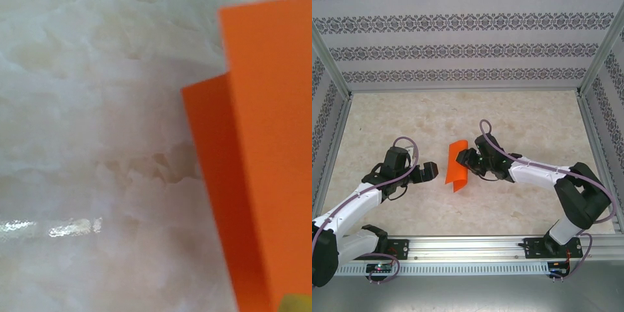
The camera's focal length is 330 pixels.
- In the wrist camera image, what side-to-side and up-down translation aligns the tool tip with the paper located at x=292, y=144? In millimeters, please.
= right 75 and up 29
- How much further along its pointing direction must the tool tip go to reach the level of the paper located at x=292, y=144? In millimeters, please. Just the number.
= 62
